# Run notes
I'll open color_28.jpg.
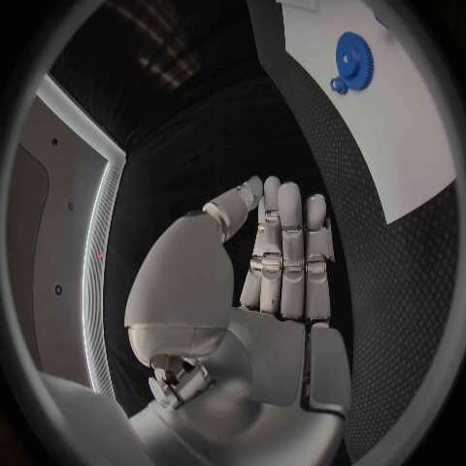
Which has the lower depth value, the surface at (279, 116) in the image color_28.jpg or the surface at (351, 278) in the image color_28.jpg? surface at (351, 278) in the image color_28.jpg
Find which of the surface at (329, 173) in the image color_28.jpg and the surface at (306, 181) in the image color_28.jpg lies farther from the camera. surface at (306, 181) in the image color_28.jpg
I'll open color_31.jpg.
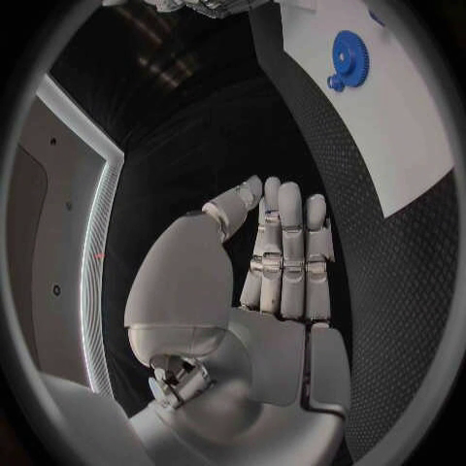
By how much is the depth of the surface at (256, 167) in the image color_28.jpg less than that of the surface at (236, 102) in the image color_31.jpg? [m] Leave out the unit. 0.182
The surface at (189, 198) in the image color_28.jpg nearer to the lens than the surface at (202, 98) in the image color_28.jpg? Yep
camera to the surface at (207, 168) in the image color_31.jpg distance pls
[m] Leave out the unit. 0.794
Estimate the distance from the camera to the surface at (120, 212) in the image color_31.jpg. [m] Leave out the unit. 1.014
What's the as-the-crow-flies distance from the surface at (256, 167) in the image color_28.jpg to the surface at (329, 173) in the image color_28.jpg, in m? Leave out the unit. 0.519
